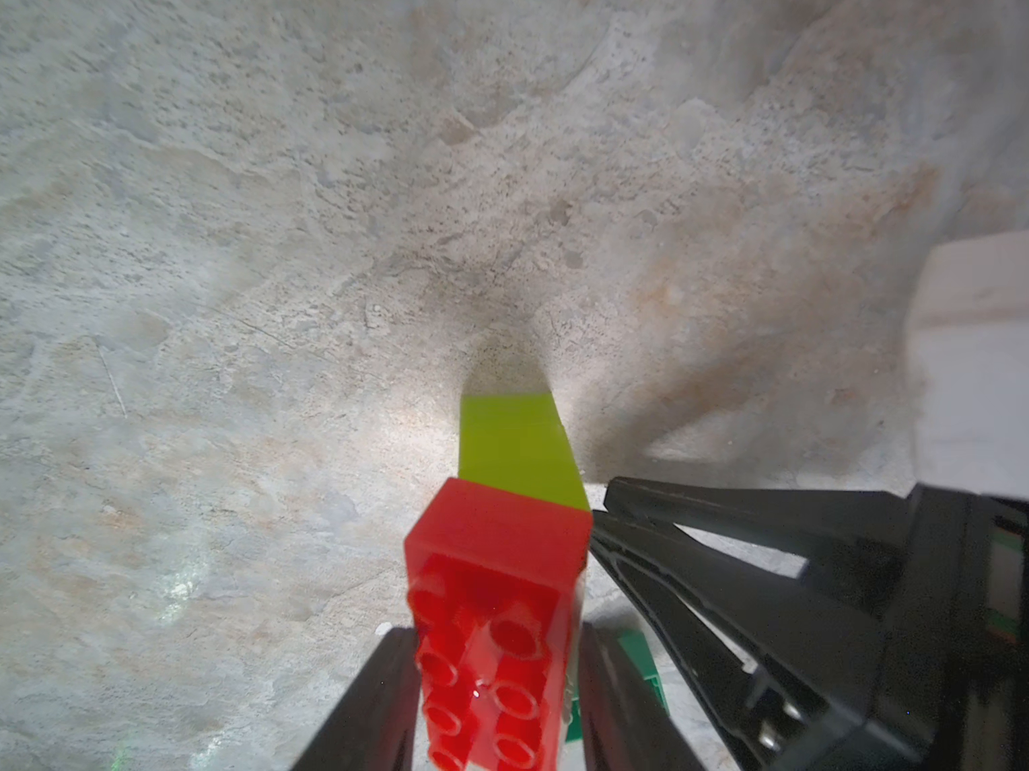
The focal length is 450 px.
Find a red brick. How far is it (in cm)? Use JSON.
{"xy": [497, 593], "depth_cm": 7.9}
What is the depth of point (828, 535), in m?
0.115
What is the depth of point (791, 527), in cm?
12.2
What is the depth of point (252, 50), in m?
0.108
